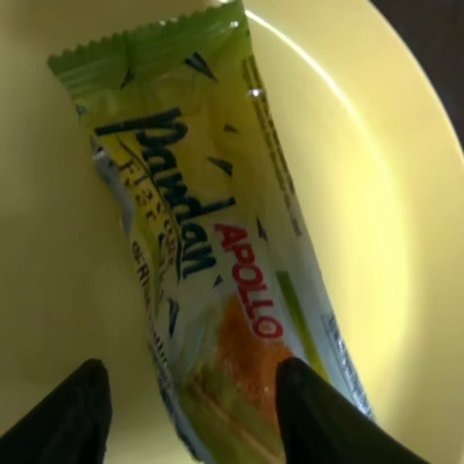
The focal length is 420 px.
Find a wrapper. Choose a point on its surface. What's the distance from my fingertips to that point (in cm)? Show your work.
Where the fingertips would meet: pixel (184, 381), depth ≈ 9.5 cm
Wrapper: pixel (164, 84), depth ≈ 9.3 cm
Ahead = object depth − fingertip depth = 9.3 − 9.5 = -0.2 cm
Right of the fingertips ≈ -0.5 cm
Down from the fingertips ≈ -6.7 cm
Distance = √(ahead² + right² + down²) = √((-0.2)² + (-0.5)² + (-6.7)²) = 6.7 cm
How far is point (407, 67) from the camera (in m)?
0.11
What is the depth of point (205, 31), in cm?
9.0
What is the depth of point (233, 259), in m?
0.10
